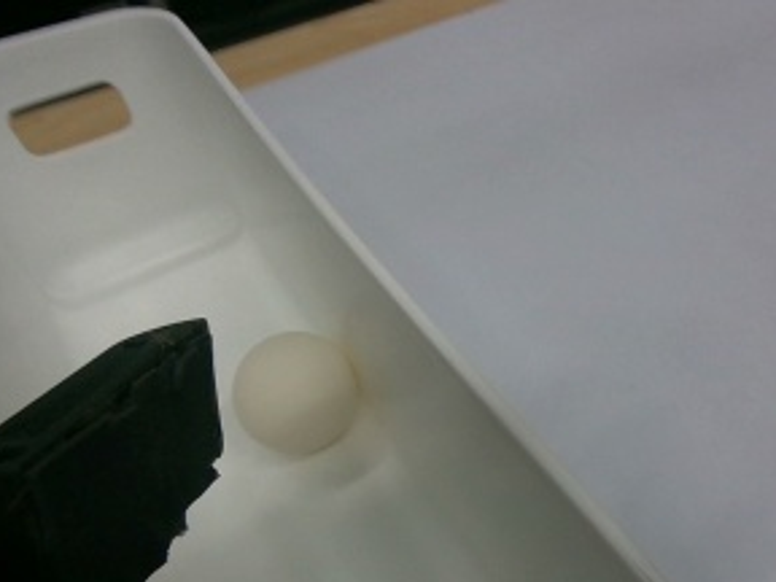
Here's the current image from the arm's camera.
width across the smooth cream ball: 4.0 cm
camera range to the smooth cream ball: 18.4 cm
